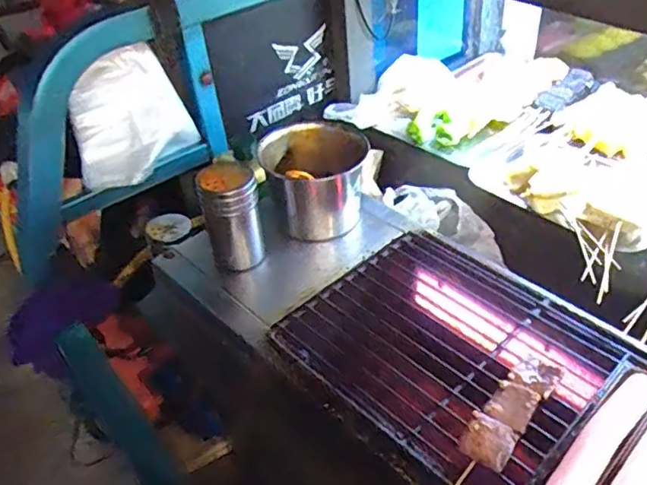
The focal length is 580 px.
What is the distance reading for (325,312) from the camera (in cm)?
63.4

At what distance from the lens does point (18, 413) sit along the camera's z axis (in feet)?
6.268

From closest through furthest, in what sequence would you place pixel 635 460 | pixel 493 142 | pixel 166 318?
pixel 635 460
pixel 166 318
pixel 493 142

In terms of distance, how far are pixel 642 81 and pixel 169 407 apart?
3.004 ft

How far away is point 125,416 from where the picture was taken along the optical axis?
1.036 meters

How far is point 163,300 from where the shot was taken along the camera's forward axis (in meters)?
0.738

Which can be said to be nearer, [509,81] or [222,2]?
[222,2]

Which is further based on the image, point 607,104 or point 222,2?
point 607,104

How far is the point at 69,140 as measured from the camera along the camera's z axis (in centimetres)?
70.5

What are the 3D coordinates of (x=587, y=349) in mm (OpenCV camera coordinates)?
(264, 107, 573)

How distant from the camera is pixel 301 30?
2.874ft

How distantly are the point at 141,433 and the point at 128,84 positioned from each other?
23.78 inches

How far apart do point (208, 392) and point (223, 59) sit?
0.450m

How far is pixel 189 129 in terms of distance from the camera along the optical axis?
83.4cm

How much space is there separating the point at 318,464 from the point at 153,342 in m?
0.272

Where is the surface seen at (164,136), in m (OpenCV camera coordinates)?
(-0.221, -0.148, 0.821)

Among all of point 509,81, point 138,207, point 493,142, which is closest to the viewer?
point 493,142

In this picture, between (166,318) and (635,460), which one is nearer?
(635,460)

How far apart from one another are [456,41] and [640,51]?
0.327 m

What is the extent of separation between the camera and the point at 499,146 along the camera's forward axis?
888 mm

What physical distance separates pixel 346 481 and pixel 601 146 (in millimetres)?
590

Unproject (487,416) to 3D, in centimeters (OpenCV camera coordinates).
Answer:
(14.2, 15.0, 49.8)

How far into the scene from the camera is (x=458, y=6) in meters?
1.027
